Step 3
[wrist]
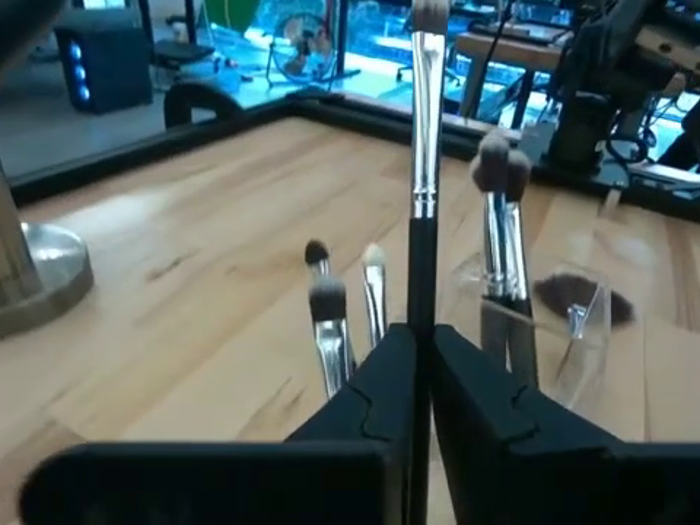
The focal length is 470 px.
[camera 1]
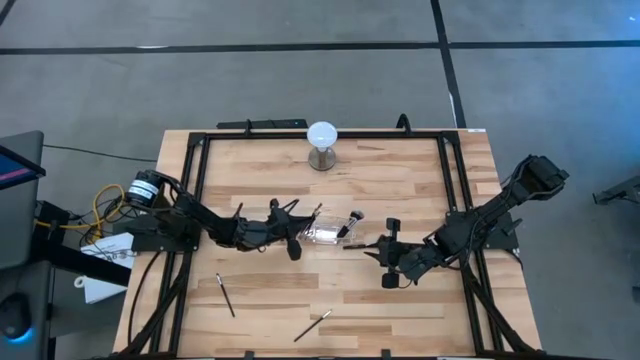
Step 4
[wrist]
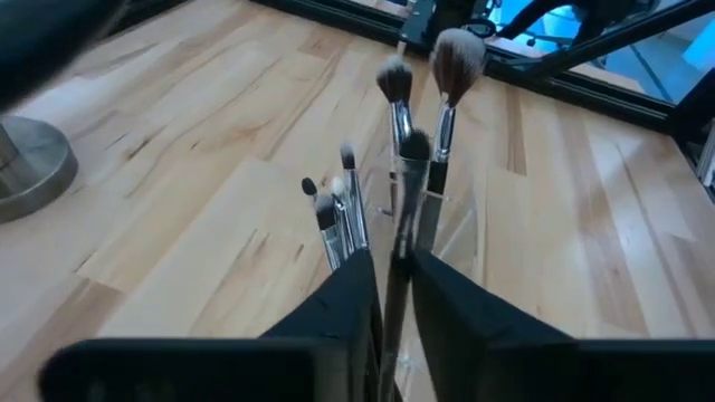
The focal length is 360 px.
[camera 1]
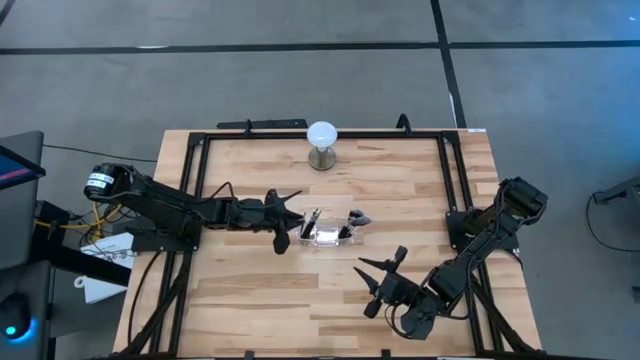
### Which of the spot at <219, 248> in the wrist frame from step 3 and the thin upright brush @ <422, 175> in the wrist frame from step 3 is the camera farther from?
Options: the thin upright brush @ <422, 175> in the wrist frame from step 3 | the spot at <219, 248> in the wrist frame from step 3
the spot at <219, 248> in the wrist frame from step 3

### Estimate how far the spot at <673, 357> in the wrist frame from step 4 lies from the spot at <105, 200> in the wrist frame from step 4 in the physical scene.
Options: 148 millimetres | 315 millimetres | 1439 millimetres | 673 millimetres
315 millimetres

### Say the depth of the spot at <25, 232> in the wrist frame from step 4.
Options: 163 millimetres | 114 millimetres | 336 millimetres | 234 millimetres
234 millimetres

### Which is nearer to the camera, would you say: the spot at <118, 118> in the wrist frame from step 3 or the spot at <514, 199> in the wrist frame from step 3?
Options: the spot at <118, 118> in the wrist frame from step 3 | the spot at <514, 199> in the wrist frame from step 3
the spot at <514, 199> in the wrist frame from step 3

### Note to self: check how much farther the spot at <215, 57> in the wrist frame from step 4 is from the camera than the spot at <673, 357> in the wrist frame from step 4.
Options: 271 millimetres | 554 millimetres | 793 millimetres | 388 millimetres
388 millimetres

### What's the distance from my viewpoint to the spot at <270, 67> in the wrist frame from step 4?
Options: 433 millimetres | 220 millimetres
433 millimetres

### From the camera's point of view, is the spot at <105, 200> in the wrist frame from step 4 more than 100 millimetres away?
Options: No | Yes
Yes

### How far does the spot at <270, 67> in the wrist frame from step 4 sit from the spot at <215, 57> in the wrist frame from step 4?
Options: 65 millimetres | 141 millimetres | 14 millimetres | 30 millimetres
65 millimetres

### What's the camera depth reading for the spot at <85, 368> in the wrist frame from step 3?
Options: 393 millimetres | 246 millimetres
246 millimetres

